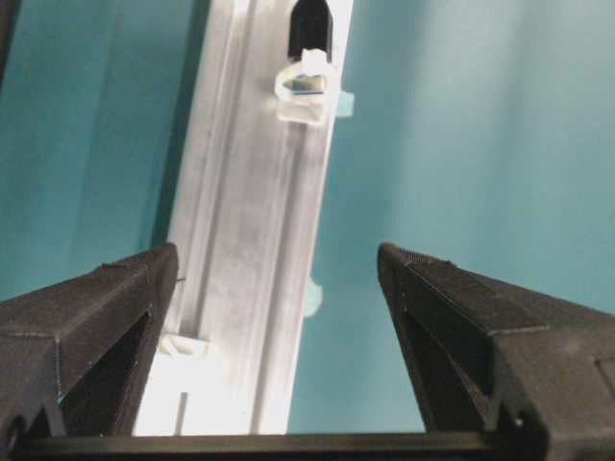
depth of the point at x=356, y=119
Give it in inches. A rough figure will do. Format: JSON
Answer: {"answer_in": 11}
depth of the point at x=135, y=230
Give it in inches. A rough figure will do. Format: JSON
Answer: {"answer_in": 11}
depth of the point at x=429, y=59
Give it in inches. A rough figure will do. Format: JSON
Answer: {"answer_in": 12}
